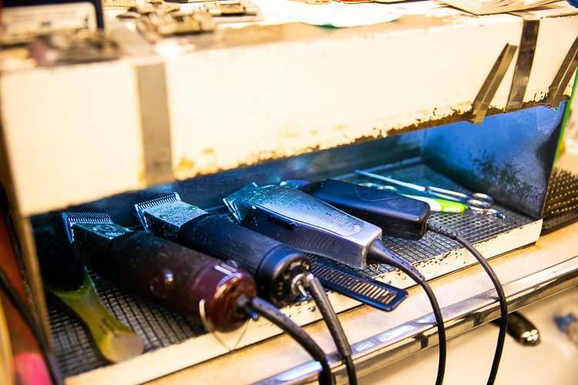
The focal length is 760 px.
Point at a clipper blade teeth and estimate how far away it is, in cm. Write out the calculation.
Pixel: (83, 219)
Edges: (64, 224), (109, 216)
Span in pixels = sqrt((109 - 64)^2 + (224 - 216)^2) = 46 px
Actual span ≈ 4.0 cm
Depth = focal length * actual span / span in pixels = 760 * 4.0 / 46 = 66.1 cm
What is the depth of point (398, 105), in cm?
59.9
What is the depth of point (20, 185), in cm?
48.8
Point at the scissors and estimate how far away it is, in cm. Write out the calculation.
Pixel: (449, 195)
Edges: (355, 170), (503, 215)
Span in pixels = sqrt((503 - 355)^2 + (215 - 170)^2) = 155 px
Actual span ≈ 16.1 cm
Depth = focal length * actual span / span in pixels = 760 * 16.1 / 155 = 78.9 cm
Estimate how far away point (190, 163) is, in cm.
53.8
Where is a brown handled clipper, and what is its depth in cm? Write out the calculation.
Pixel: (162, 271)
Edges: (62, 217), (247, 316)
Span in pixels = sqrt((247 - 62)^2 + (316 - 217)^2) = 210 px
Actual span ≈ 15.6 cm
Depth = focal length * actual span / span in pixels = 760 * 15.6 / 210 = 56.5 cm
